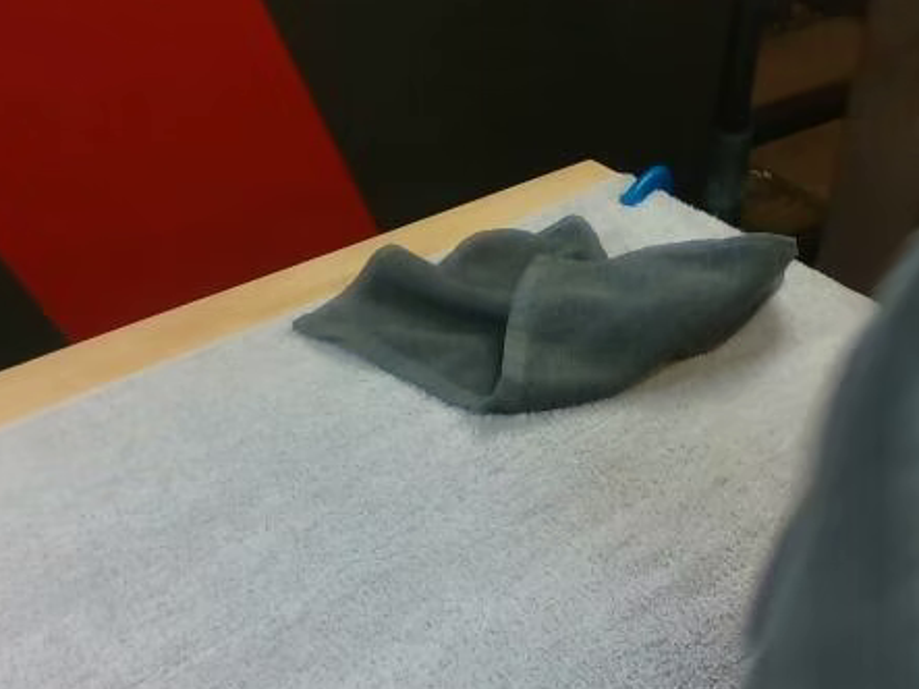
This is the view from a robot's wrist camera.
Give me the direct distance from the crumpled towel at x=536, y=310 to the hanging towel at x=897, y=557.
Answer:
40.3 centimeters.
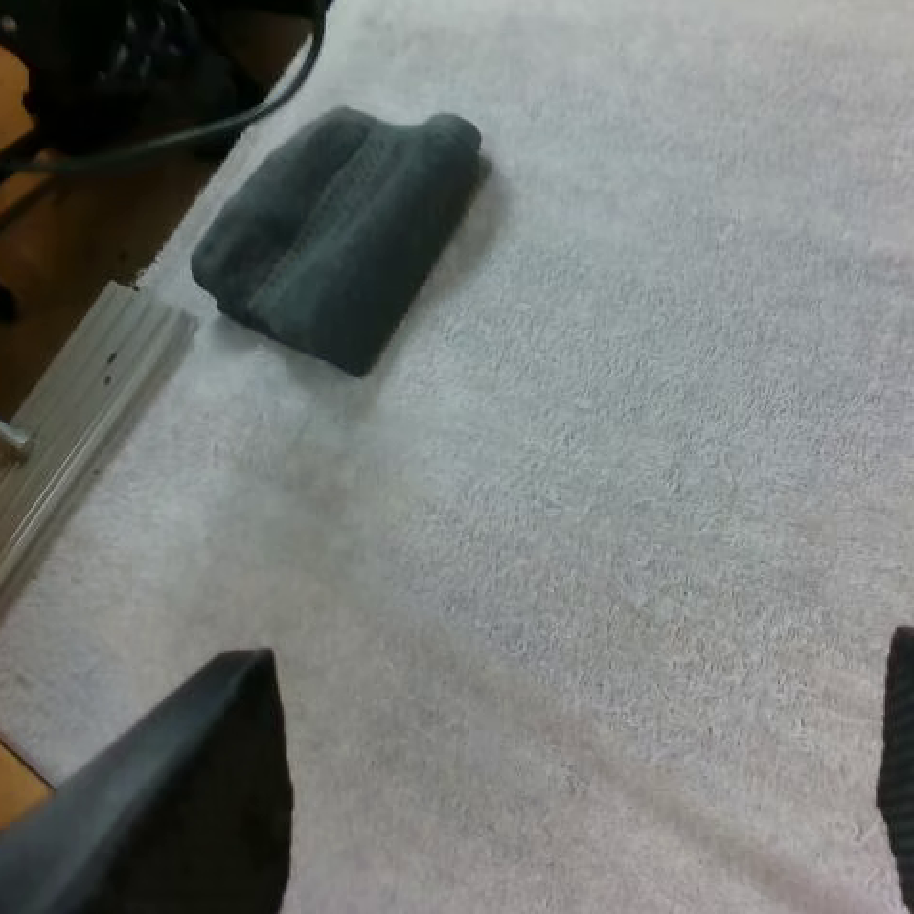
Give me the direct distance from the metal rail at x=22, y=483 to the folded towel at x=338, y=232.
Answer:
24.5 centimeters.
